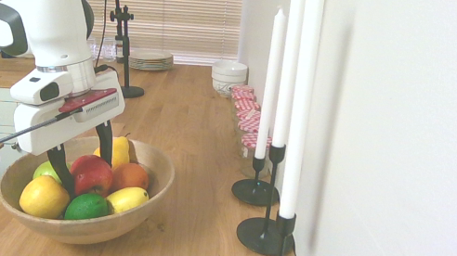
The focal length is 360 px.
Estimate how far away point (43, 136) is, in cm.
55.3
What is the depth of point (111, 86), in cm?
64.7
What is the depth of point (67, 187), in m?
0.617
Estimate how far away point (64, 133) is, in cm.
58.3
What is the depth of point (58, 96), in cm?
54.5
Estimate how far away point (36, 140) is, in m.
0.545
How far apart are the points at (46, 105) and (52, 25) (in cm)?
11.7
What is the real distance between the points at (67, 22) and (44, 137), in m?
0.177
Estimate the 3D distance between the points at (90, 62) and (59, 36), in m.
0.066
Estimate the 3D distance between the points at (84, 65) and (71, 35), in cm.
4.9
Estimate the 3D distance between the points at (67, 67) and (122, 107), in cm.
15.4
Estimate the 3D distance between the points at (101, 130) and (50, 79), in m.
0.151
